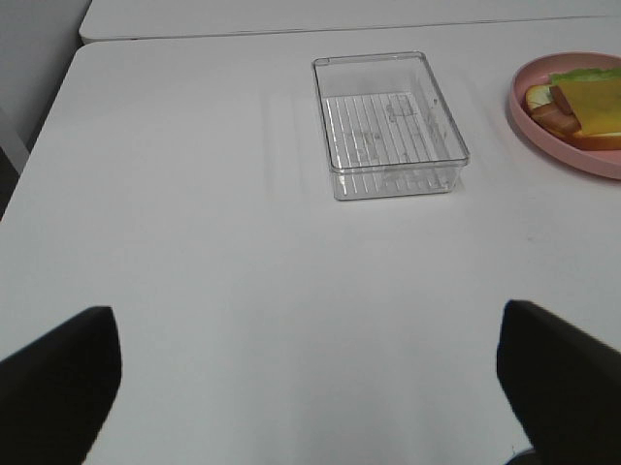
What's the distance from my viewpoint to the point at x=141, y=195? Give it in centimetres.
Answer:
48.8 centimeters.
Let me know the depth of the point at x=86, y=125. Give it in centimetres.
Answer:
56.3 centimeters.
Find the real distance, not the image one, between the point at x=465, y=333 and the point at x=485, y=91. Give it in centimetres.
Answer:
33.7 centimeters.
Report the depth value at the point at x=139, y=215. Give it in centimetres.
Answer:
47.0 centimeters.
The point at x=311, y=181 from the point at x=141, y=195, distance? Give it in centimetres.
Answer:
17.4 centimeters.
